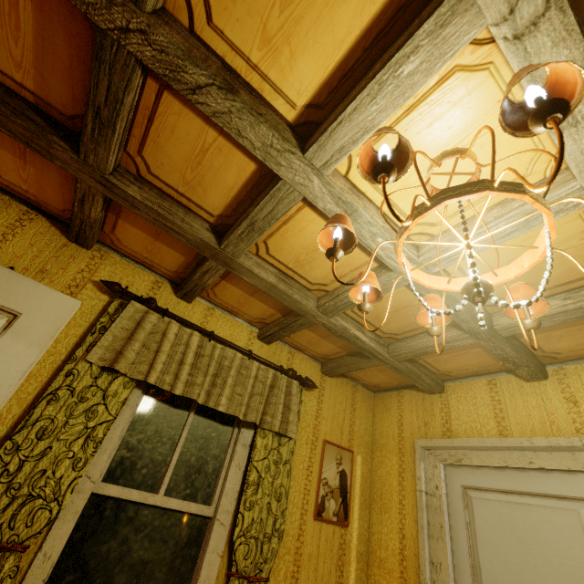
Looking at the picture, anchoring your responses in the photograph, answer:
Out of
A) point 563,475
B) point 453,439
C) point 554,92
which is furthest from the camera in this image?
point 453,439

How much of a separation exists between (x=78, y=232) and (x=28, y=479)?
4.94 feet

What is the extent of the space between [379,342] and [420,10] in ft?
7.02

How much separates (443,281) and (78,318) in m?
2.26

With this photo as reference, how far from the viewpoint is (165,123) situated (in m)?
1.41

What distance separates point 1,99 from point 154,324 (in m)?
1.44

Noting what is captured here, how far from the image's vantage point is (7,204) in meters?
2.01

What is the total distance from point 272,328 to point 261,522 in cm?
147

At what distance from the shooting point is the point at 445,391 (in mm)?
2926

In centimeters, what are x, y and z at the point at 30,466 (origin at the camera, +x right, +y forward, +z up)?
(-139, 155, -93)

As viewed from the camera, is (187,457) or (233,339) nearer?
(187,457)

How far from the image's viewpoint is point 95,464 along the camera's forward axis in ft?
5.84

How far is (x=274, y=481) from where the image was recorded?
7.61 feet

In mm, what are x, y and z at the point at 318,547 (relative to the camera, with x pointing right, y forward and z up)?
(227, 2457, -2154)

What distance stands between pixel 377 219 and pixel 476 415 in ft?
7.21

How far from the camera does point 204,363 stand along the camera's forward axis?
7.40ft

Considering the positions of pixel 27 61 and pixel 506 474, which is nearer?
pixel 27 61

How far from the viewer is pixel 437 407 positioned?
2.91m

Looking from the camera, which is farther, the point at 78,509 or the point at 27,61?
the point at 78,509

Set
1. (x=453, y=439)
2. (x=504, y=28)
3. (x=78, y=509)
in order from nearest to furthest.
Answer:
(x=504, y=28) < (x=78, y=509) < (x=453, y=439)

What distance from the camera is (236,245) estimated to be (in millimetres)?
1833

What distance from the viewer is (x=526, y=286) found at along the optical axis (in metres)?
1.22

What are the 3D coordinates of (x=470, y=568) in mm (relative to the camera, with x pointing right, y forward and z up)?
(1324, 2168, -2056)
